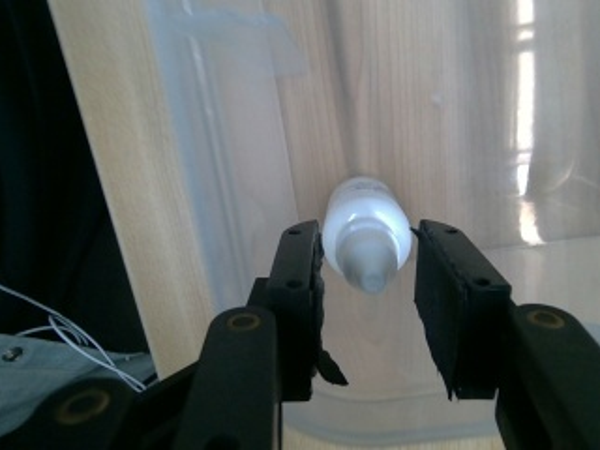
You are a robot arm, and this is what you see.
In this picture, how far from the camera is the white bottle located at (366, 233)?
0.101 meters
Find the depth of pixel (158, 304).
0.211 meters
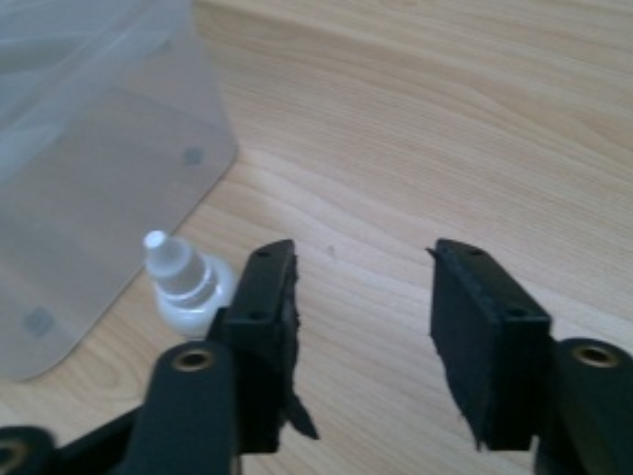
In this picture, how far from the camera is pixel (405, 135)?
0.267 meters
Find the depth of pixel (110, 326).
0.229 meters
